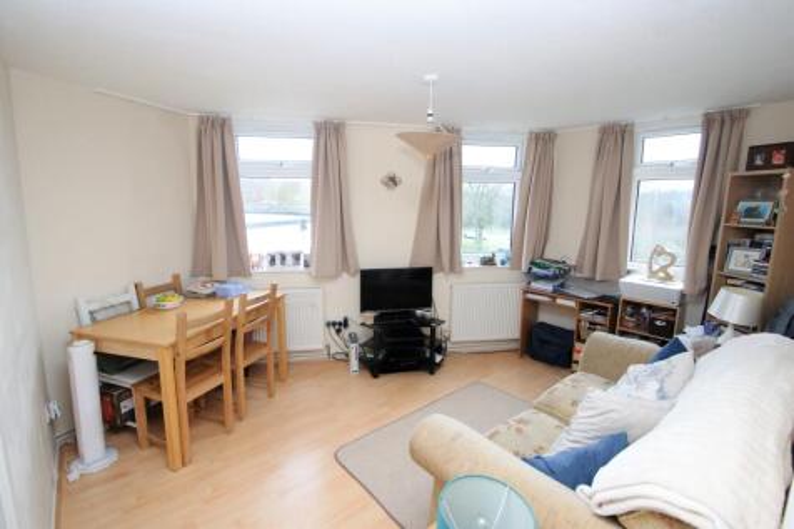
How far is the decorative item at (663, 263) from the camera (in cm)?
281.1
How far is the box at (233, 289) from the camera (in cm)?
288.6
